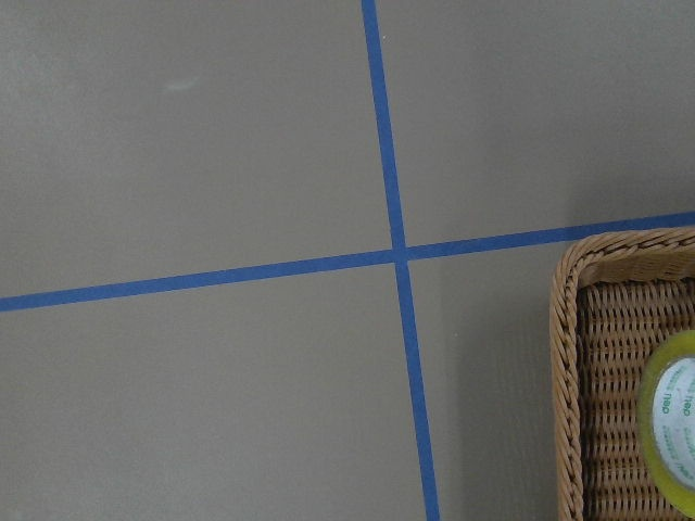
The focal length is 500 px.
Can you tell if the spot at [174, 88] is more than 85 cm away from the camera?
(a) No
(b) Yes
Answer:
(a) No
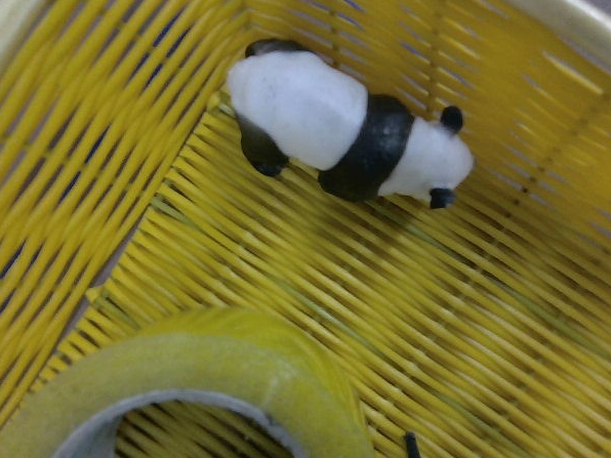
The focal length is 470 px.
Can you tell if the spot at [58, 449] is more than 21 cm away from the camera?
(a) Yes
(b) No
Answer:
(b) No
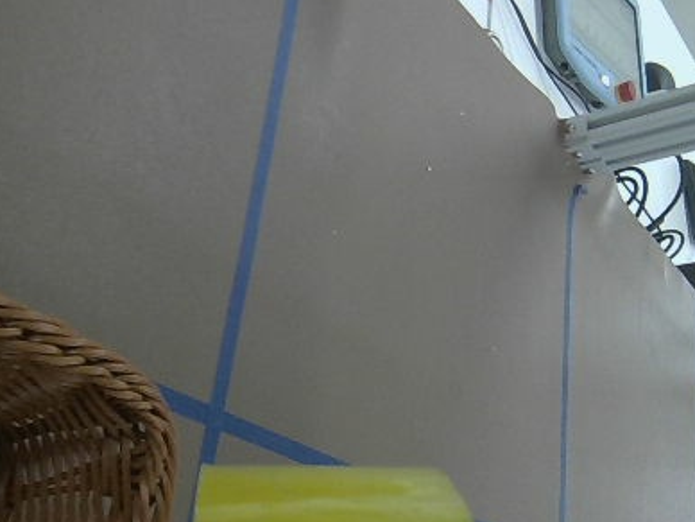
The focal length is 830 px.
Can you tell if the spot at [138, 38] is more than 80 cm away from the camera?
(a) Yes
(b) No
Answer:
(b) No
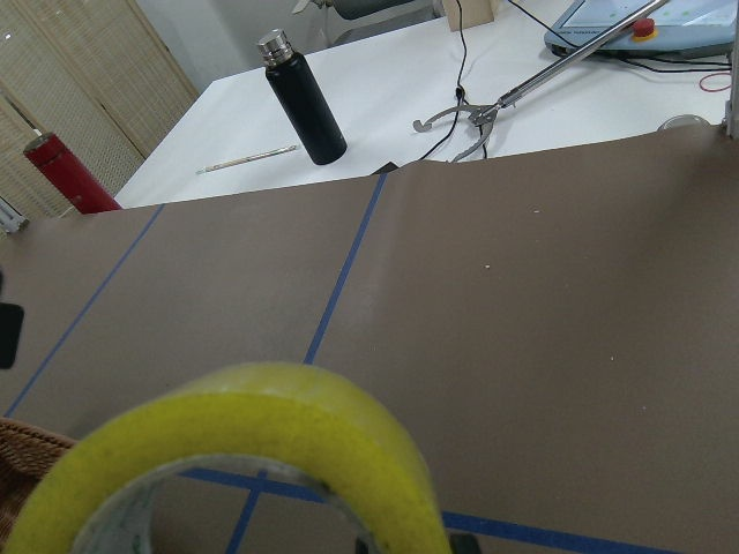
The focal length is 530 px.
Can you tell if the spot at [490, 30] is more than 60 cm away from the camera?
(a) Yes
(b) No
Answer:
(a) Yes
